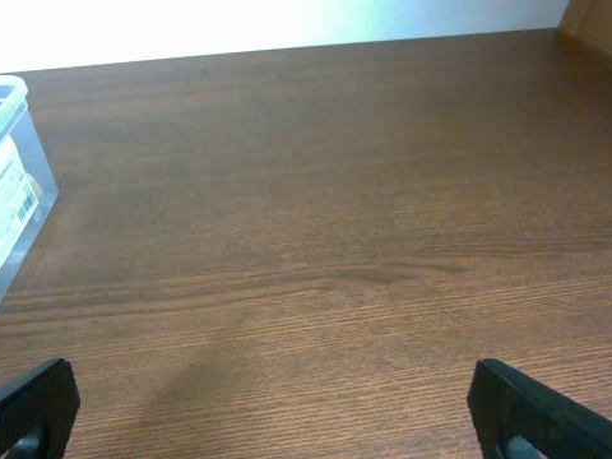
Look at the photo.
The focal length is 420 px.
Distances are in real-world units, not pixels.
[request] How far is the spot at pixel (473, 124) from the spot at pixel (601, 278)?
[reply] 20.6 centimeters.
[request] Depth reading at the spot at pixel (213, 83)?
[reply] 49.8 centimeters.
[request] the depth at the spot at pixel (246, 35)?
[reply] 55.8 centimeters.
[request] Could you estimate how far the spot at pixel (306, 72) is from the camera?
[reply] 52.9 centimeters.
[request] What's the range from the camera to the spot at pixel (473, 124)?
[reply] 45.1 centimeters.
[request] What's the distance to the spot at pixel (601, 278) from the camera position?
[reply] 30.7 centimeters.
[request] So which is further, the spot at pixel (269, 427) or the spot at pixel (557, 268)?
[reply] The spot at pixel (557, 268).
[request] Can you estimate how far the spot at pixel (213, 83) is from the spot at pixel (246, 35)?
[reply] 11.0 centimeters.
